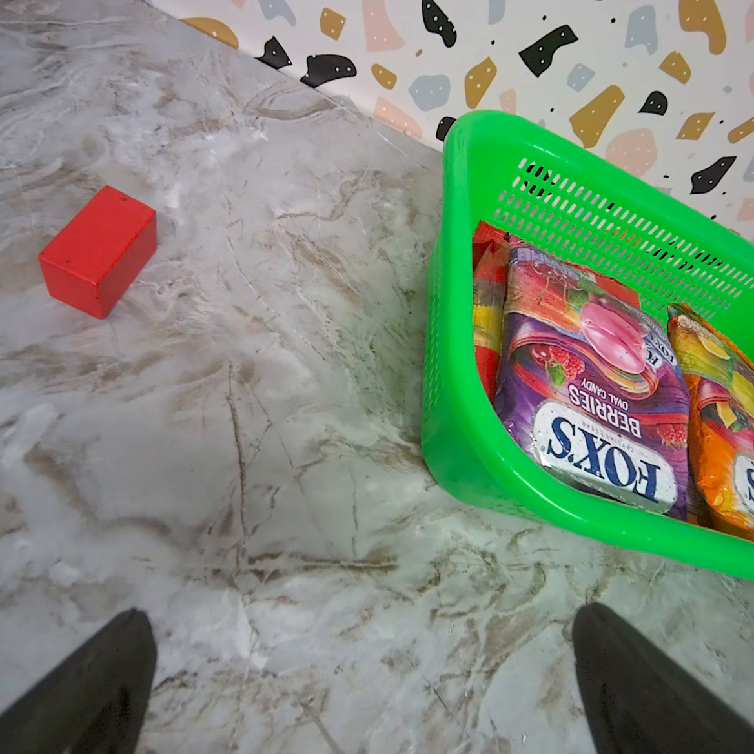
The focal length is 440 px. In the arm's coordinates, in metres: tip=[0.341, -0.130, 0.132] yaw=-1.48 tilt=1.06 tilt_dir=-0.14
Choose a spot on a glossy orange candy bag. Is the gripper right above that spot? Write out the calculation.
Glossy orange candy bag: at (746, 483)
Spot straight below the gripper: (256, 648)
Error right in the image ~ 0.250 m
Error up in the image ~ 0.076 m
Image right, in the arm's axes = (cos(yaw), sin(yaw)) = (cos(-1.48), sin(-1.48)) = (0.091, -0.996)
Image up, in the arm's axes = (-sin(yaw), cos(yaw)) = (0.996, 0.091)
Move = error right * image right + error up * image up = 0.250 * (0.091, -0.996) + 0.076 * (0.996, 0.091) = (0.098, -0.242) m
Target = tip + move = (0.341, -0.130) + (0.098, -0.242) = (0.439, -0.372) m
Distance to move = sqrt(0.098**2 + (-0.242)**2) = 0.261 m
Lined up (within 0.02 m)? 0.261 >= 0.02, so no
